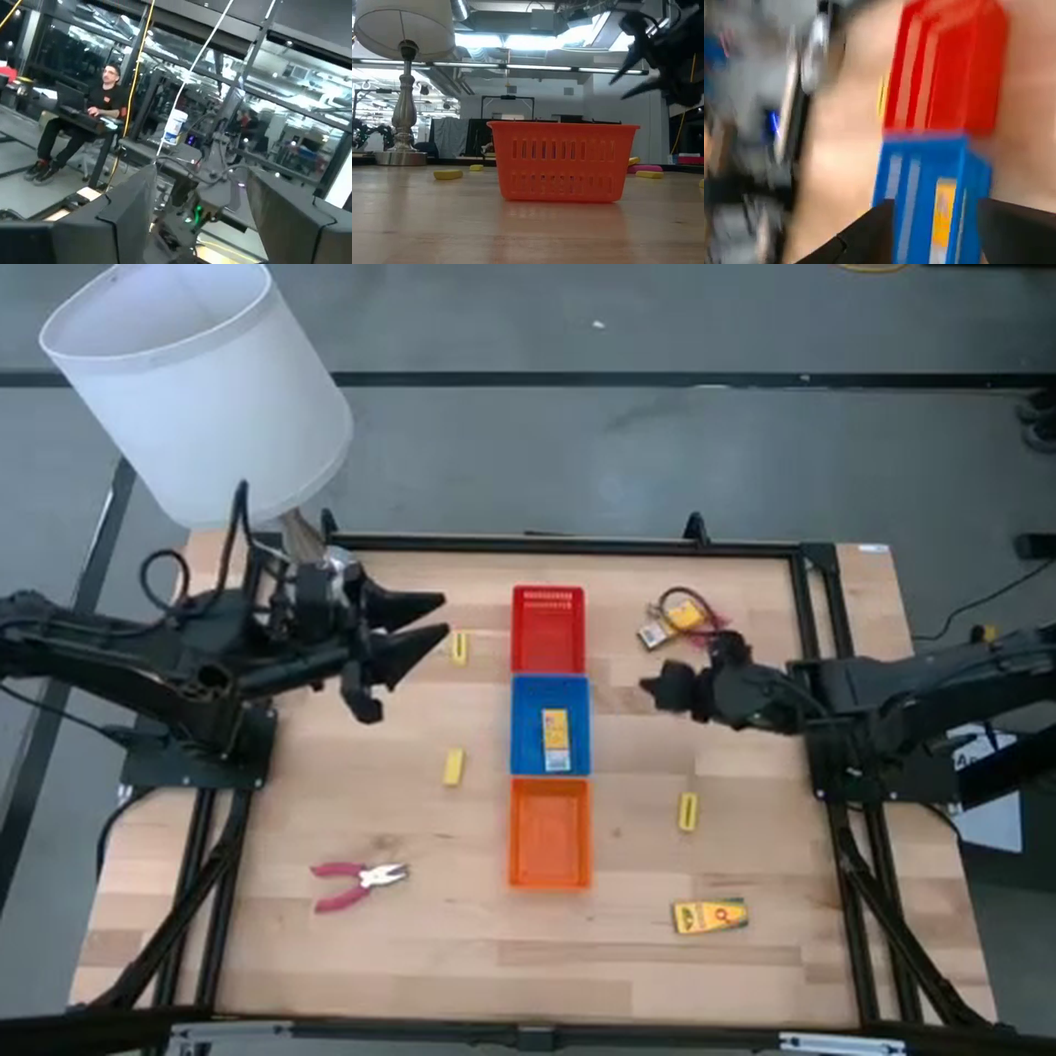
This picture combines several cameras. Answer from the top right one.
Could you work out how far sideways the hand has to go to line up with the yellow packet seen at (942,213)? 1.8 cm right
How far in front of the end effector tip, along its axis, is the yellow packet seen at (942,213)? 14.8 cm
